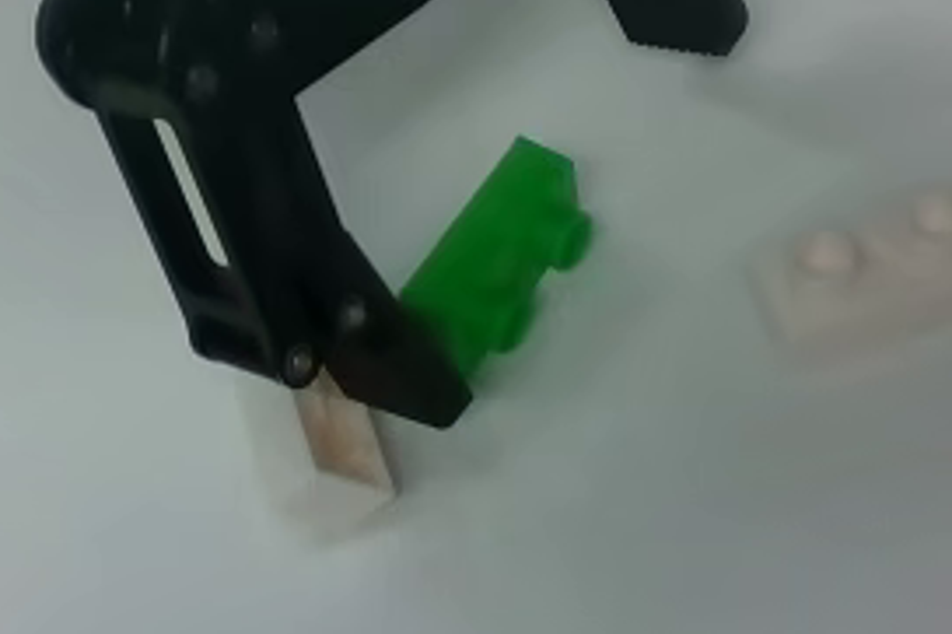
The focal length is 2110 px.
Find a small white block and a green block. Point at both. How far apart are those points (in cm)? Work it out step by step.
Small white block: at (327, 471), depth ~ 29.4 cm
Green block: at (505, 257), depth ~ 29.1 cm
Gap across the image ~ 3.8 cm
Depth gap = 29.4 - 29.1 = 0.3 cm
Total distance = sqrt(gap across the image**2 + depth gap**2) = sqrt(3.8**2 + 0.3**2) = 3.8 cm
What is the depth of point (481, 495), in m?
0.288
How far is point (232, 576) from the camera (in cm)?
29.0
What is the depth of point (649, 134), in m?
0.315
